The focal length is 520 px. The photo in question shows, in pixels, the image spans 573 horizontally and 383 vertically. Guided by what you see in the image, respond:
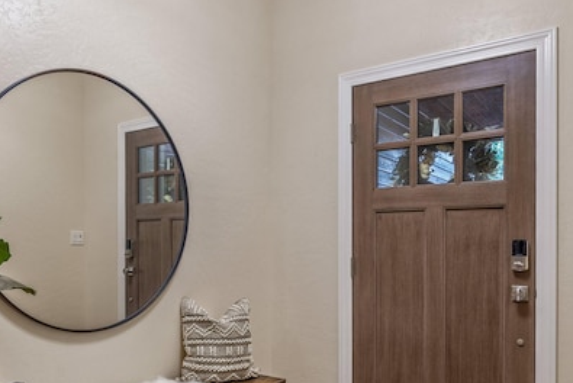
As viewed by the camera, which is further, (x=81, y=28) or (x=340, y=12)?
(x=340, y=12)

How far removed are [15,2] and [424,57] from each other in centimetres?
195

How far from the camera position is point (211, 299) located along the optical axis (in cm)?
274

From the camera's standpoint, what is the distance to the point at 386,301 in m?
2.84

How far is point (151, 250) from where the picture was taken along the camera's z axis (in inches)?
93.7

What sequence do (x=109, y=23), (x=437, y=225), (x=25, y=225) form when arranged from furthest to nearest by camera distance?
(x=437, y=225), (x=109, y=23), (x=25, y=225)

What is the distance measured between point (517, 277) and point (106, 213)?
1.93 meters

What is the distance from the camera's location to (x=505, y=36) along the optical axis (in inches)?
104

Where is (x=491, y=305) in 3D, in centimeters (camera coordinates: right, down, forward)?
(100, 56, 255)

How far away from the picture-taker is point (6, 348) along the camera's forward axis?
69.5 inches

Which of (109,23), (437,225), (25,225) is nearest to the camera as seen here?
(25,225)

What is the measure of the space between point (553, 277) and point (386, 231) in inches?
32.4

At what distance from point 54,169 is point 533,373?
2316 millimetres

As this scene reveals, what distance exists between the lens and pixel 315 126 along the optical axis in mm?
3156

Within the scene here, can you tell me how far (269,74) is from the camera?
11.0ft

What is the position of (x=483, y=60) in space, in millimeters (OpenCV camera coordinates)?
(965, -638, 2676)

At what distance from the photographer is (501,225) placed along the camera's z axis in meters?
2.55

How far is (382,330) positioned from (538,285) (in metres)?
0.82

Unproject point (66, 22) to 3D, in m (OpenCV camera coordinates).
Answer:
(-0.89, -0.68, 2.09)

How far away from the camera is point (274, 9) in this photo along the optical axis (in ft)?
11.2

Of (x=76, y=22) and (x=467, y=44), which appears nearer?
(x=76, y=22)

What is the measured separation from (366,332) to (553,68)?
1.60m

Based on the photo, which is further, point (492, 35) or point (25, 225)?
point (492, 35)
